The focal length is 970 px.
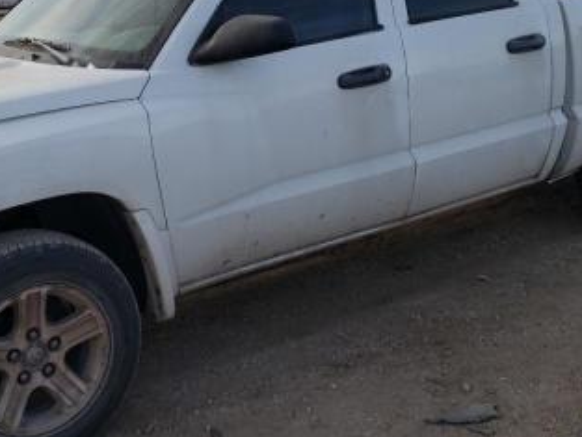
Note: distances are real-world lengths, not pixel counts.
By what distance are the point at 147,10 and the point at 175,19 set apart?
0.20 m

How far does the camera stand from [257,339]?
14.5ft

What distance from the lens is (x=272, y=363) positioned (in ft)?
13.7

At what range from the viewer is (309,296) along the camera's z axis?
16.0 ft

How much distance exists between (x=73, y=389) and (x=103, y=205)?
0.68 metres

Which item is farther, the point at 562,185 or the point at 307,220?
the point at 562,185

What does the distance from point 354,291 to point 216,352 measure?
0.92 meters

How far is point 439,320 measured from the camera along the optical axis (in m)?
4.58

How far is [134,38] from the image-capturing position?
3.75 meters

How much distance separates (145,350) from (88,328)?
958 millimetres

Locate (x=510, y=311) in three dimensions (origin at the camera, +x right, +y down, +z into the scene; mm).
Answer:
(1004, 422, 4665)

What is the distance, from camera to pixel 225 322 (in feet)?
15.2

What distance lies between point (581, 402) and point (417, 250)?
1.78 metres

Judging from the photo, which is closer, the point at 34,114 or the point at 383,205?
the point at 34,114

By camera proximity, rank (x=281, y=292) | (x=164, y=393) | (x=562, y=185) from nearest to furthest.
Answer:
(x=164, y=393) → (x=281, y=292) → (x=562, y=185)

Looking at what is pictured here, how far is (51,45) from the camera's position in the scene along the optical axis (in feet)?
13.1

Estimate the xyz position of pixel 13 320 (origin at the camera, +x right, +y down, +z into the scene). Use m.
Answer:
(-0.96, 0.36, 3.34)

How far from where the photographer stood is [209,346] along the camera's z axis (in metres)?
4.37

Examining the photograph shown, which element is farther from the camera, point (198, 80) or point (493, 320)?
point (493, 320)

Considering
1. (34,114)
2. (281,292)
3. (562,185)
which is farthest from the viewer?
(562,185)

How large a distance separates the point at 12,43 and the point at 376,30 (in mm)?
1603

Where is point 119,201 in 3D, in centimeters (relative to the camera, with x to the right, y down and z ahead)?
(-62, -6, 350)

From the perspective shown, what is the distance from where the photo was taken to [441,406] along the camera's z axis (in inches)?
151
